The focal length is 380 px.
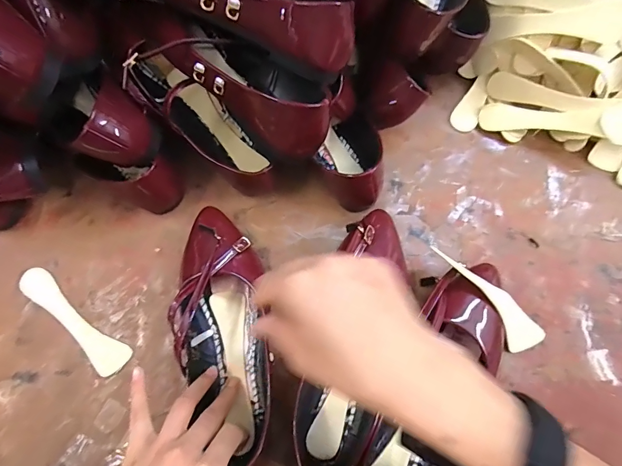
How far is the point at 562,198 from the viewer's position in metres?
0.415

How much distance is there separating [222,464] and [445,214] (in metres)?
0.315

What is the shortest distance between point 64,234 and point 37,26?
0.209 m

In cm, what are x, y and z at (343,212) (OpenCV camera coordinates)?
(3.7, -2.3, 42.2)

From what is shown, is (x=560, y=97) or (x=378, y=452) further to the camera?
(x=560, y=97)

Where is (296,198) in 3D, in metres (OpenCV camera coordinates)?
(-0.016, -0.038, 0.424)

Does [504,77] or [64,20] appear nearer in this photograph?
[64,20]

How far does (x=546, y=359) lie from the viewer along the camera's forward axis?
1.207 ft

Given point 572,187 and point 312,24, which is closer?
point 312,24

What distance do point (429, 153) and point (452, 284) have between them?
161mm

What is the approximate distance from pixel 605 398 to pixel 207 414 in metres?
0.358

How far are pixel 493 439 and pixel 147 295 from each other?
0.343 metres

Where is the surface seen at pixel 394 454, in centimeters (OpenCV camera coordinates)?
(7.4, 19.6, 33.8)

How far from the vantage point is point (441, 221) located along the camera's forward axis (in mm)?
411

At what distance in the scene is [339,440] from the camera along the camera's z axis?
1.115ft

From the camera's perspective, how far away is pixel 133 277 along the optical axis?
0.407 metres

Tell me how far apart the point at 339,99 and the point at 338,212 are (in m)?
0.120

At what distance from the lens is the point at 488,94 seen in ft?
1.435

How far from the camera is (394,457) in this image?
13.24 inches

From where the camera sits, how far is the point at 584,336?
36.8 centimetres

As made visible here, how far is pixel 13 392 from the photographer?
14.59 inches
